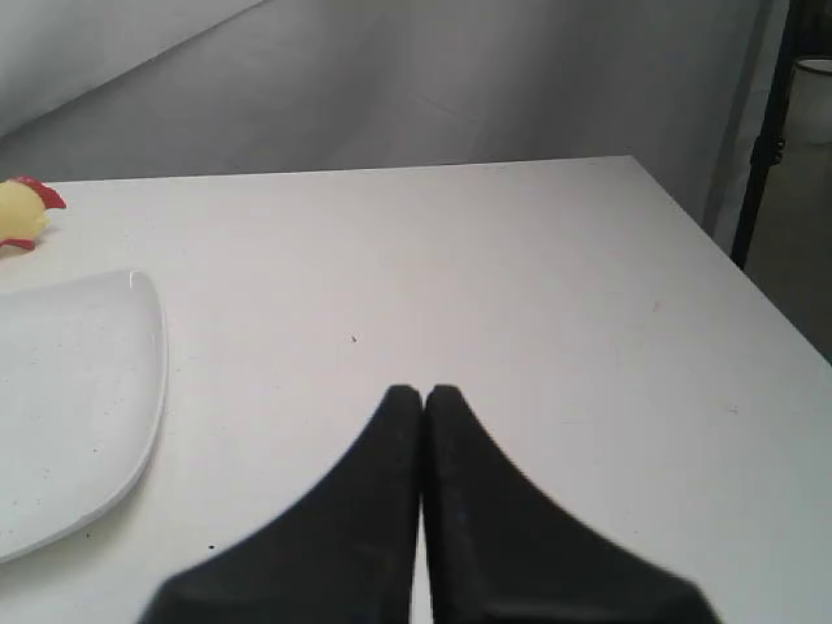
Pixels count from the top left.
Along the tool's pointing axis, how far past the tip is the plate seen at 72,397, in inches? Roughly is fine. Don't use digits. nine inches
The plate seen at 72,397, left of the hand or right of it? left
